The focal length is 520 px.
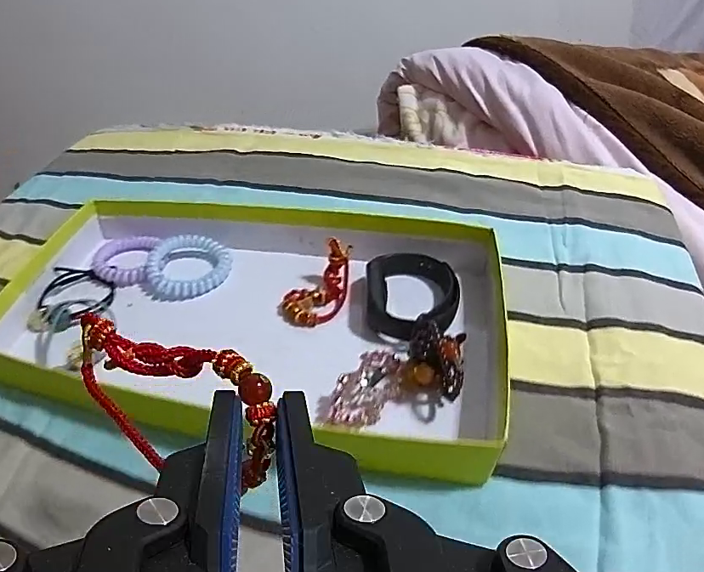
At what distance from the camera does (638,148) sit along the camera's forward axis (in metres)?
0.543

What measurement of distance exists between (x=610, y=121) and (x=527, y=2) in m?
1.054

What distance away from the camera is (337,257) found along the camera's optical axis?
304mm

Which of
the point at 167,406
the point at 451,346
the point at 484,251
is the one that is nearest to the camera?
the point at 167,406

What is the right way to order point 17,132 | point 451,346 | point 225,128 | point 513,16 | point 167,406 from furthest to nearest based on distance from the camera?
point 513,16 > point 17,132 > point 225,128 > point 451,346 > point 167,406

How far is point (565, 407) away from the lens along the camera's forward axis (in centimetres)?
24.7

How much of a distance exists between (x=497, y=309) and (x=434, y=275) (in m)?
0.054

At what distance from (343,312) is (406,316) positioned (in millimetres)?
36

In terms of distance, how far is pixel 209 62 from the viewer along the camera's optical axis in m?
1.211

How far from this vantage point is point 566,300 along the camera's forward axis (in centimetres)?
30.6

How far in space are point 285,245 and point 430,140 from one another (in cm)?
41.4

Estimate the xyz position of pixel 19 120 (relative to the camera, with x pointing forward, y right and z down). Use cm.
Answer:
(112.6, -86.3, -44.7)

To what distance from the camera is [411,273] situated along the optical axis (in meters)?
0.317

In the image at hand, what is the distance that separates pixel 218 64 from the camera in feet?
4.007

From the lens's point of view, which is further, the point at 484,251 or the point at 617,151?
the point at 617,151

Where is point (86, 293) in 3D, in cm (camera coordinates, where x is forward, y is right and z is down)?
(30.7, -17.1, 0.5)

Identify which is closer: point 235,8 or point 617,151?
point 617,151

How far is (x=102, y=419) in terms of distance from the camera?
0.238m

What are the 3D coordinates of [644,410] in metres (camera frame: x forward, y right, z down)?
(0.238, 0.156, 0.064)

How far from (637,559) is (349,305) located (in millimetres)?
207

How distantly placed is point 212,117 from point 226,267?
3.677ft

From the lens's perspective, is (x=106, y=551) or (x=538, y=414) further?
(x=538, y=414)

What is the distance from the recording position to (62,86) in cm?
111.6
